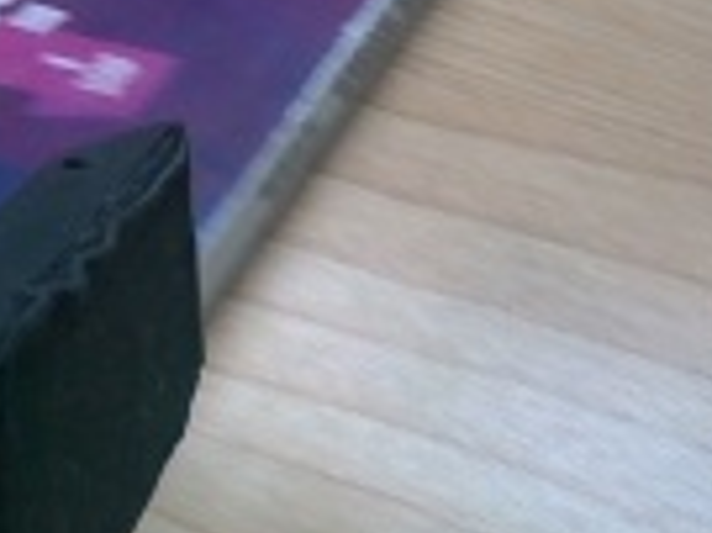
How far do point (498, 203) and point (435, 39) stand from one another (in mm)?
28

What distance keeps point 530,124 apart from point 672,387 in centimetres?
3.9

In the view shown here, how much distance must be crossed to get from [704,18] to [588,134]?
25 mm

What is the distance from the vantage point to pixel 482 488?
0.127m

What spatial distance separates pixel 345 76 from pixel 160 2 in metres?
0.028

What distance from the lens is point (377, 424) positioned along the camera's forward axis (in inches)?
5.23

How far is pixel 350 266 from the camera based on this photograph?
0.142 metres

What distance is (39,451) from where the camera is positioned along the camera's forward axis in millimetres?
69

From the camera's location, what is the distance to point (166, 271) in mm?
85

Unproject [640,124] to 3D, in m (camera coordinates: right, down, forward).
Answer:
(0.037, -0.018, 0.144)

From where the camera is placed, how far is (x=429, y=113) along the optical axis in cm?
15.0

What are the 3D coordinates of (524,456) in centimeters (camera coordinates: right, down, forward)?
(1.9, 2.1, 12.8)

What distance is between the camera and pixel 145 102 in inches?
5.82

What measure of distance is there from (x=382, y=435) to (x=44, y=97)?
0.062 meters

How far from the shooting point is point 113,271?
77 millimetres

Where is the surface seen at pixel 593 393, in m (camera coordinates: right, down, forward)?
(0.027, 0.014, 0.130)

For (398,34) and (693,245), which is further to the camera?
(398,34)

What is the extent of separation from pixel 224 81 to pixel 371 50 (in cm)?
2.0

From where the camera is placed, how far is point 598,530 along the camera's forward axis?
0.123 meters
